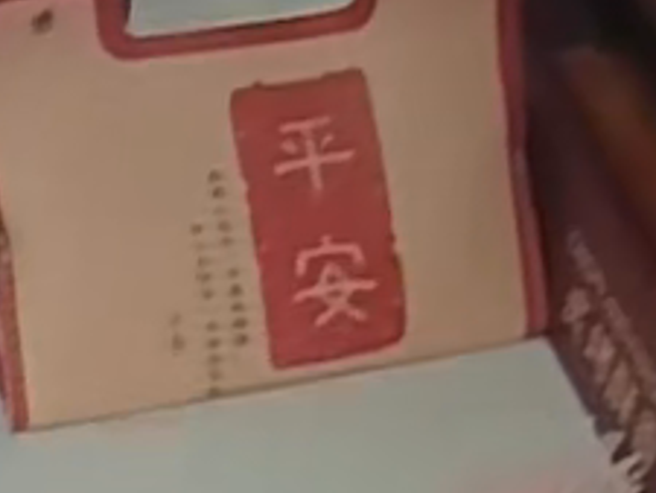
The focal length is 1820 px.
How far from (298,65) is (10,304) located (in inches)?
5.05

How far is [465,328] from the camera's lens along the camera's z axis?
64.2 cm

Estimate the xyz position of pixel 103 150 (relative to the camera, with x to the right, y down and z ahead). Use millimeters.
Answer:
(-73, -31, 593)

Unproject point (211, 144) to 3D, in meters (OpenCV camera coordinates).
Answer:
(-0.039, -0.034, 0.607)

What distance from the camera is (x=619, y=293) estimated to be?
0.612 meters

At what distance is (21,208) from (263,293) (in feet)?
0.285

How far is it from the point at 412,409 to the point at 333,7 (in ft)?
0.453

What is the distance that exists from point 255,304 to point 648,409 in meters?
0.130

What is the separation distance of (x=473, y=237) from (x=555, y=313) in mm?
39

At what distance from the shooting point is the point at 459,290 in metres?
0.640

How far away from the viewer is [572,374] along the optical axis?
24.92 inches

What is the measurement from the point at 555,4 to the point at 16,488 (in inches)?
11.44

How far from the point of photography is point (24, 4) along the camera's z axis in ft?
1.895

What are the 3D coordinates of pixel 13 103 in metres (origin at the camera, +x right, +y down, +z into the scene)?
(-0.100, -0.046, 0.578)

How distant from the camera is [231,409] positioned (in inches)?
23.64

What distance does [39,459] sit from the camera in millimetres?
573

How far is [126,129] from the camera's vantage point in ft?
1.957

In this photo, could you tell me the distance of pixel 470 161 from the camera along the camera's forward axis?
645 mm
